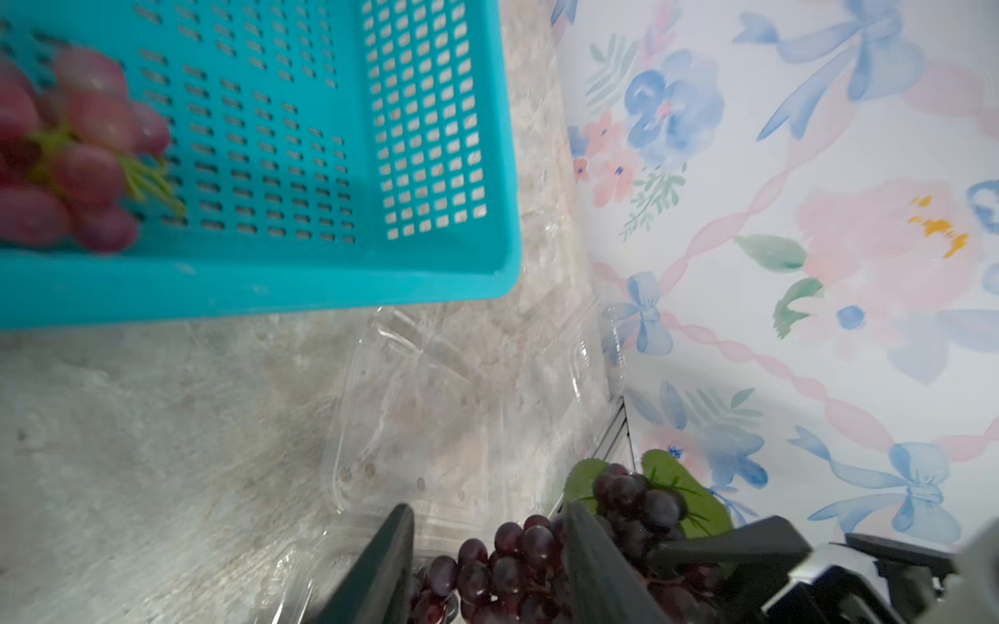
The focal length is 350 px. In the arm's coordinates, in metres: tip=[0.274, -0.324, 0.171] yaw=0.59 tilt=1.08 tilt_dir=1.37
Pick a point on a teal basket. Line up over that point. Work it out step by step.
Teal basket: pixel (334, 109)
Where the gripper would land: (261, 456)
Gap right in the picture: about 0.015 m
Gap up in the picture: about 0.204 m
Picture right, in the arm's axes = (cos(yaw), sin(yaw)) = (cos(0.59), sin(0.59)) = (0.831, 0.556)
Picture up, in the arm's axes = (-sin(yaw), cos(yaw)) = (-0.556, 0.831)
Move = gap right * picture right + gap up * picture up = 0.015 * (0.831, 0.556) + 0.204 * (-0.556, 0.831) = (-0.101, 0.178) m
New position = tip + move = (0.274, -0.324) + (-0.101, 0.178) = (0.173, -0.146) m
Length of the move = sqrt((-0.101)^2 + 0.178^2) = 0.205 m
Lined up to begin with (within 0.02 m)? 0.205 >= 0.02, so no
